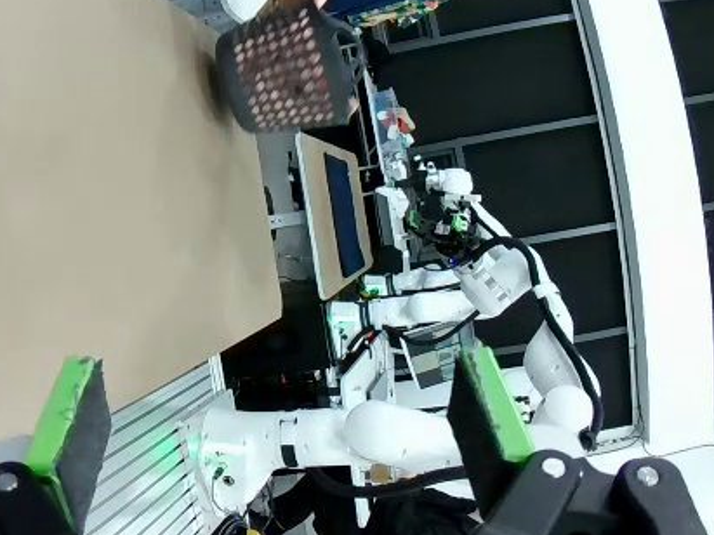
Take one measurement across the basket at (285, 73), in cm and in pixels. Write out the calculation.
True size ≈ 21.5 cm
Edges: (277, 5), (285, 130)
Size in the image = sqrt((285 - 277)^2 + (130 - 5)^2) = 125 px
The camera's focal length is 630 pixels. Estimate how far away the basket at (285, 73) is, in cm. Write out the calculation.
Distance from the camera = focal length * true size / size in the image = 630 * 21.5 / 125 = 108.4 cm
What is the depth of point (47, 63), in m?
0.66
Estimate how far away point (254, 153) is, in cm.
132.4
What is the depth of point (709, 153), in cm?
403.0
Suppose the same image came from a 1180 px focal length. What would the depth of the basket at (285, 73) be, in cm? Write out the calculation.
Distance from the camera = focal length * true size / size in the image = 1180 * 21.5 / 125 = 203.0 cm
